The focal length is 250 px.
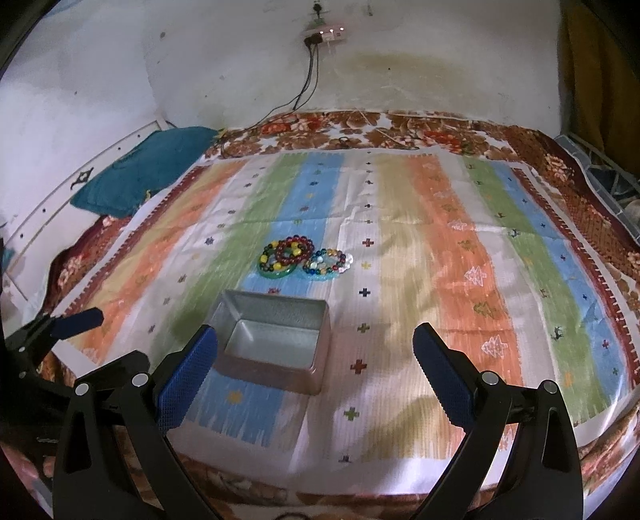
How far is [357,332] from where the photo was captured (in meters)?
0.30

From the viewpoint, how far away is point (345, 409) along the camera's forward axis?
0.745 feet

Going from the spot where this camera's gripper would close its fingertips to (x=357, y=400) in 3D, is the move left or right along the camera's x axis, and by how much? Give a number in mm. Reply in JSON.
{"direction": "right", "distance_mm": 40}

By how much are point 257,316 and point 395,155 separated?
64.1 centimetres

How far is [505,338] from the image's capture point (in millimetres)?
255

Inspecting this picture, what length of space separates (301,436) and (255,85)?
120.8 centimetres

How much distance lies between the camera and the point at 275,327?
0.32 metres

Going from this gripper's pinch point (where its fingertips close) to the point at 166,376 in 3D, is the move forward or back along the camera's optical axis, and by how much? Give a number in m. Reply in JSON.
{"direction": "back", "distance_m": 0.062}

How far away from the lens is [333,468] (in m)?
0.17

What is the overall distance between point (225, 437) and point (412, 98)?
1.17m

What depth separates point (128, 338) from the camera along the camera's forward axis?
0.31m

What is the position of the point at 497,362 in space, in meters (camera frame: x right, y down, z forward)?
(0.229, 0.130, 0.234)

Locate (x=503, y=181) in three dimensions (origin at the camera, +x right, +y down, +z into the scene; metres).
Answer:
(0.549, -0.238, 0.556)

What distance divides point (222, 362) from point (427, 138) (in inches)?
35.45

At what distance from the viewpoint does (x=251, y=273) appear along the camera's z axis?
0.41m

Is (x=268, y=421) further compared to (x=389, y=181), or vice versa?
(x=389, y=181)

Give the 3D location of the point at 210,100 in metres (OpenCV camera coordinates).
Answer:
(-0.536, -0.797, 0.938)

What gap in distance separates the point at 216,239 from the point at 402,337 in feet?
1.34

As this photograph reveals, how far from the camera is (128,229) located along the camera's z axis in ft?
1.94

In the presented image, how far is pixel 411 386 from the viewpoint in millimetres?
238

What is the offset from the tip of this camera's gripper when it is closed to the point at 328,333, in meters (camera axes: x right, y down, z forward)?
(0.010, 0.050, 0.157)

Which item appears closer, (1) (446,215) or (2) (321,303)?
(2) (321,303)

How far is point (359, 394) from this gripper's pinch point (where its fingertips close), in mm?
158

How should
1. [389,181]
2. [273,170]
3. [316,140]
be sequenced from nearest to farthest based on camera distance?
[389,181] < [273,170] < [316,140]

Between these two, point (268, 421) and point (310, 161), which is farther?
point (310, 161)

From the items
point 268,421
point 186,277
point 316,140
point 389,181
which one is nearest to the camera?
point 268,421

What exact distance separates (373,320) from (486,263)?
235 mm
